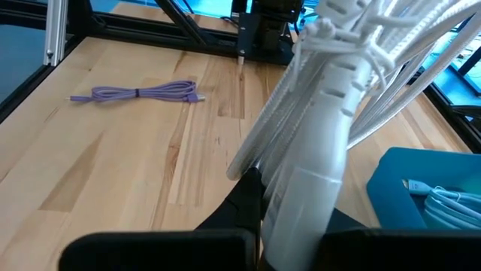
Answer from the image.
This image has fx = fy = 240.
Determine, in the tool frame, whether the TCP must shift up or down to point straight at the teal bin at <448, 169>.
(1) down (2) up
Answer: 1
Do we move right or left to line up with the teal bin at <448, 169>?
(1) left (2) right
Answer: 2
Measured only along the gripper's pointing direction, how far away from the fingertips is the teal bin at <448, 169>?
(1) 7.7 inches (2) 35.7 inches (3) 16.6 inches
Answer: 1
